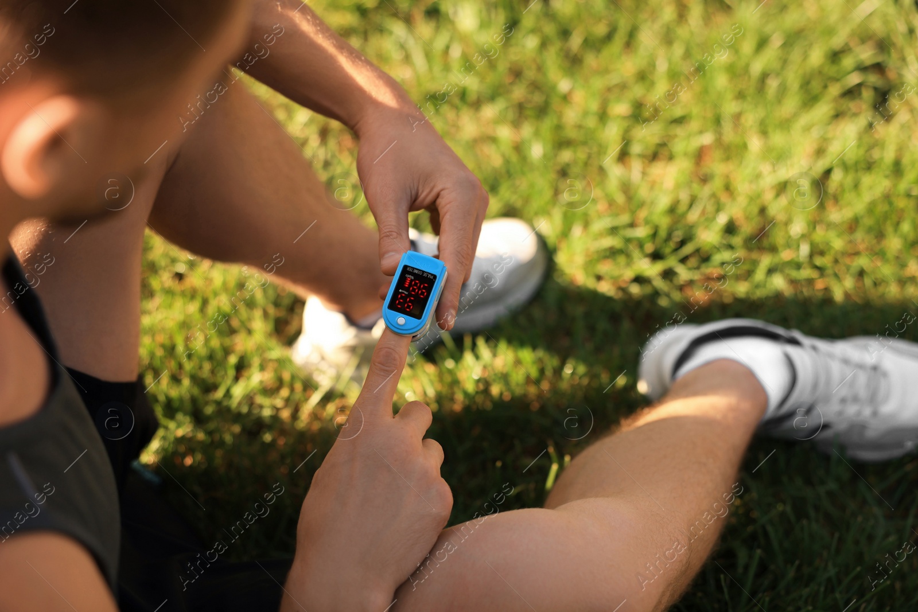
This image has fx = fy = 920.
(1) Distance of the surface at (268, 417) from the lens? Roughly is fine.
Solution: About 887 millimetres
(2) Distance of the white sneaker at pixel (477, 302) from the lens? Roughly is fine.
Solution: About 917 millimetres
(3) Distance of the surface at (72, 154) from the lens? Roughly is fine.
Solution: About 474 millimetres
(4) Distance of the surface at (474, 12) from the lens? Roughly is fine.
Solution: About 1119 millimetres
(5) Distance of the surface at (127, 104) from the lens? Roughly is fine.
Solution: About 482 millimetres
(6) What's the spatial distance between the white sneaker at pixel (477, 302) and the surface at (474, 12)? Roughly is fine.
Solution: About 406 millimetres
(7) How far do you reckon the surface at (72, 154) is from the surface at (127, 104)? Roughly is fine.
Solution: About 38 millimetres
